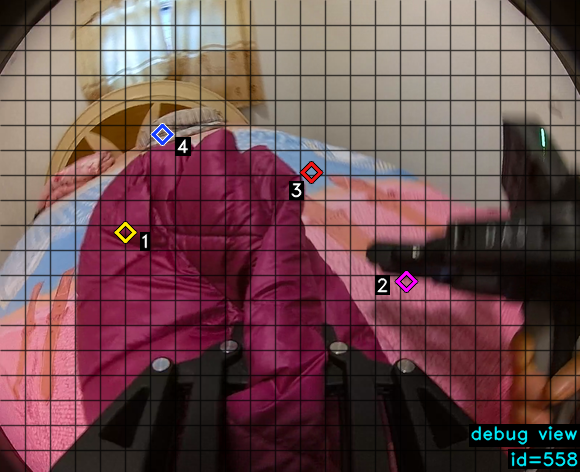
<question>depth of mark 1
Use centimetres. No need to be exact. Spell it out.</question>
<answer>Fifteen centimetres.</answer>
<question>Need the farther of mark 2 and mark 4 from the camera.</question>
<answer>Mark 4.</answer>
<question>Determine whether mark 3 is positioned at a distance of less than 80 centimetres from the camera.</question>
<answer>Yes.</answer>
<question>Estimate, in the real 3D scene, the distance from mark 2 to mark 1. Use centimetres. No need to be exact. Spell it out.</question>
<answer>Twenty-five centimetres.</answer>
